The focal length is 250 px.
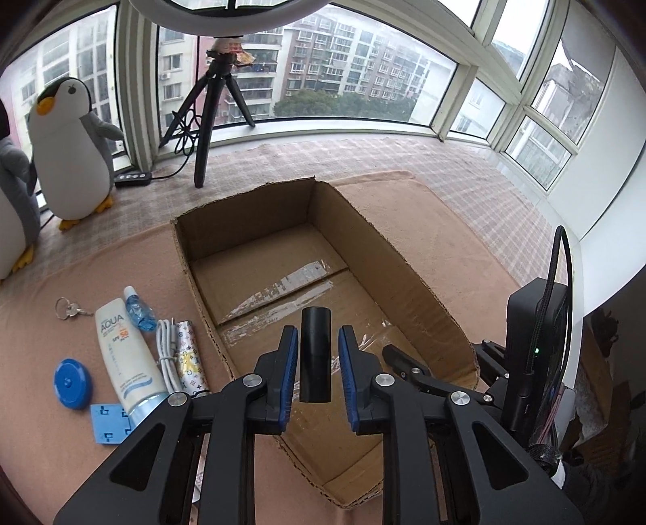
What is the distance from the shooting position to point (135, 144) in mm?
272

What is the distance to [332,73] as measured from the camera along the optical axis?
1.371ft

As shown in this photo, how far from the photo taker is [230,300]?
0.216 meters

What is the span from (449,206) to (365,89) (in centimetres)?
35.9

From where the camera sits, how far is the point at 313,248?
27.5 centimetres

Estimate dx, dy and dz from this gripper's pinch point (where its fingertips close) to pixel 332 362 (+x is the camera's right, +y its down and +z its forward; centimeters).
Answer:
(1.3, 4.7, 7.5)

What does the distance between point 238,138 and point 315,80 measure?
0.214 metres

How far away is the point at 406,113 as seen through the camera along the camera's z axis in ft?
2.067

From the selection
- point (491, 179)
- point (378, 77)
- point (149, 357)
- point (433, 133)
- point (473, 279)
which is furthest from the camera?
point (433, 133)

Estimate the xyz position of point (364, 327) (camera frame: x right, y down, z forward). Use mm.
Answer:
(45, 57, 233)

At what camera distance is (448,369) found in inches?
7.88

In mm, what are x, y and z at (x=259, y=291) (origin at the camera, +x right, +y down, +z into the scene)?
(-56, 22, 229)

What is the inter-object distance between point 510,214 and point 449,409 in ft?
2.321

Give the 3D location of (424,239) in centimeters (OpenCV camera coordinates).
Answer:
(15.6, -4.3, 34.1)

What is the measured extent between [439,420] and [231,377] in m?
0.114

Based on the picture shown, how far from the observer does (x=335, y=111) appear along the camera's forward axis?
50.8cm

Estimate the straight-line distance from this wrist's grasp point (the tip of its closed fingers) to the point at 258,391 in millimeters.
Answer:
61

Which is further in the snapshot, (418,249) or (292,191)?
(418,249)

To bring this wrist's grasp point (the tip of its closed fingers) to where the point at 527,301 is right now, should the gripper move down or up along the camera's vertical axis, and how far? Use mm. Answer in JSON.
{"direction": "up", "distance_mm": 19}

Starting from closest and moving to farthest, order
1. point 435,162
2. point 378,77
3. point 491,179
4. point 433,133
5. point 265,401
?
point 265,401
point 378,77
point 435,162
point 491,179
point 433,133

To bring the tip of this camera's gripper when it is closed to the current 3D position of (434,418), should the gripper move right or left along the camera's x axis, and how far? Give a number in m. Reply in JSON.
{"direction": "right", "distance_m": 0.037}

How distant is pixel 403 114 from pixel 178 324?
0.786m

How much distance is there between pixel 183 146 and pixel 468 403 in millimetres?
423

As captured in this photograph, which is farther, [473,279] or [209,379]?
[473,279]

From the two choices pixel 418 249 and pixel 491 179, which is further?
pixel 491 179

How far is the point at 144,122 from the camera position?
0.258 m

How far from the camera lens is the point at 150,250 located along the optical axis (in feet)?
0.768
